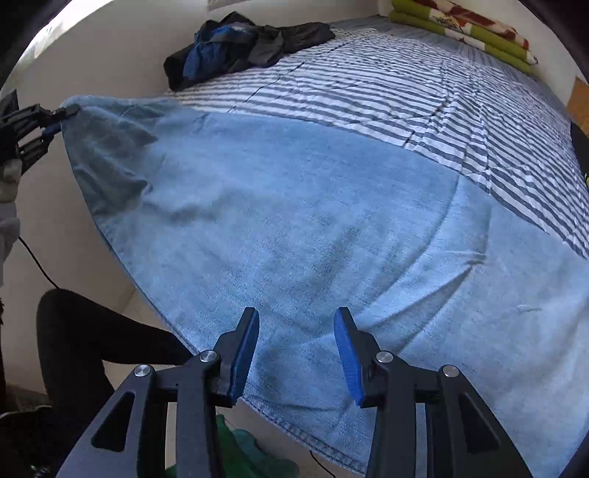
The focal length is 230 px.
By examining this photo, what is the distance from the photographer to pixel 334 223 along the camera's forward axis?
152 mm

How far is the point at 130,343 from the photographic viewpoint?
380mm

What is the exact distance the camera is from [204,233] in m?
0.18

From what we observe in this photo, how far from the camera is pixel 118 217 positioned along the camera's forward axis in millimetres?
220

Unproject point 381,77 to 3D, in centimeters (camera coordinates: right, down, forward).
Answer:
(13.7, -28.6, 26.1)

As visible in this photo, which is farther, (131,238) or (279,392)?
(131,238)

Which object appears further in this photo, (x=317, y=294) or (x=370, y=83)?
(x=370, y=83)

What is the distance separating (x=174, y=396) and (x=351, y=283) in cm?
10.9

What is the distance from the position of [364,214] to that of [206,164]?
0.17 meters

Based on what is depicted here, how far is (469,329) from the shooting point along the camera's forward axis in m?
0.10

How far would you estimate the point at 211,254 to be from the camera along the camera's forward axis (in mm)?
169

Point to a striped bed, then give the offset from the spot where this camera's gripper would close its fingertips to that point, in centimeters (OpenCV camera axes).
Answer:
(387,81), offset (14.0, -30.6, 12.3)

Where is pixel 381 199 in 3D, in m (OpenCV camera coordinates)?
(0.061, -0.040, 0.149)

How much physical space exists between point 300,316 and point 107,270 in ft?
3.29

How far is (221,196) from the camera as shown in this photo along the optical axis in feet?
0.62

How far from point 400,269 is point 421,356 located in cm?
5.3

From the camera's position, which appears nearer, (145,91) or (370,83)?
(370,83)

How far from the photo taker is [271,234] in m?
0.16
